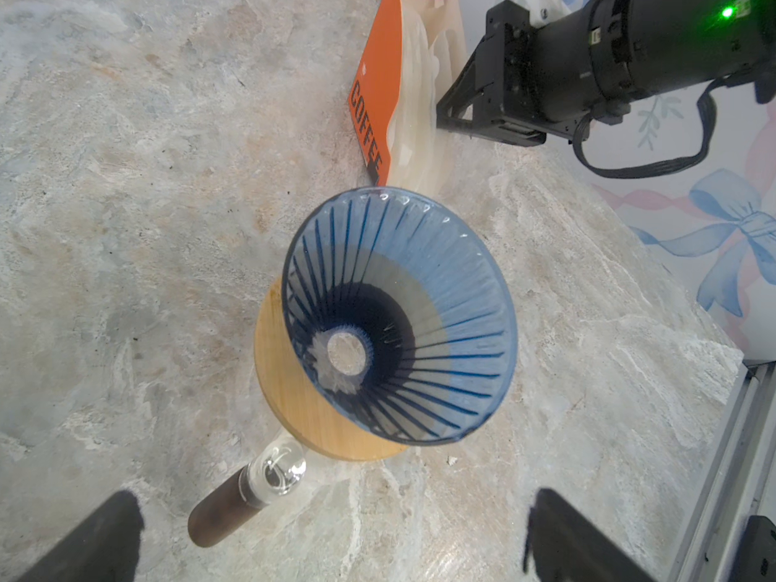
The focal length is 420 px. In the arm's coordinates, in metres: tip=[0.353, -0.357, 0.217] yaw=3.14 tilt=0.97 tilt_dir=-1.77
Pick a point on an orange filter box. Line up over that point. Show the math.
Orange filter box: at (417, 2)
Spot straight below the gripper: (266, 508)
Error right in the image ≈ 0.097 m
Error up in the image ≈ 0.343 m
Image right, in the arm's axes = (cos(yaw), sin(yaw)) = (cos(3.14), sin(3.14)) = (-1.000, 0.002)
Image up, in the arm's axes = (-sin(yaw), cos(yaw)) = (-0.002, -1.000)
Move = error right * image right + error up * image up = 0.097 * (-1.000, 0.002) + 0.343 * (-0.002, -1.000) = (-0.098, -0.343) m
Goal = tip + move = (0.353, -0.357) + (-0.098, -0.343) = (0.255, -0.700) m
Distance to move = sqrt((-0.098)^2 + (-0.343)^2) = 0.357 m
Already lined up (within 0.02 m)? 0.357 >= 0.02, so no
